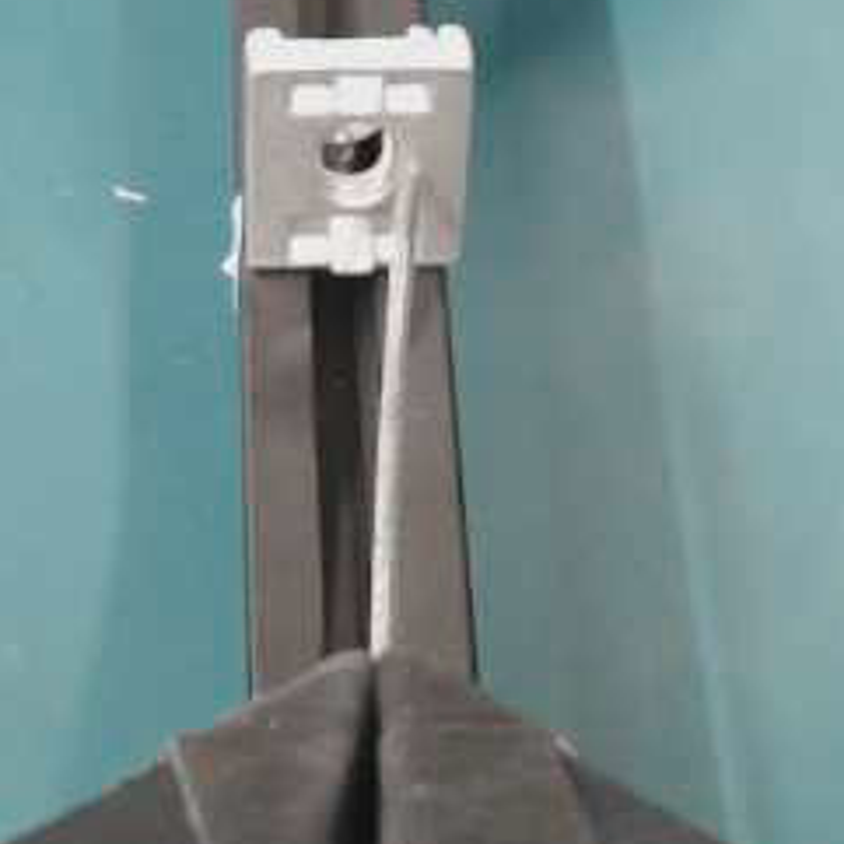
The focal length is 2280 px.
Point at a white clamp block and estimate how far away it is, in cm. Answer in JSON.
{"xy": [341, 110], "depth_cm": 19.7}
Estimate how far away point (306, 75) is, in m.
0.194
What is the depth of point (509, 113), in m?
0.277
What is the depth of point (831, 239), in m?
0.269
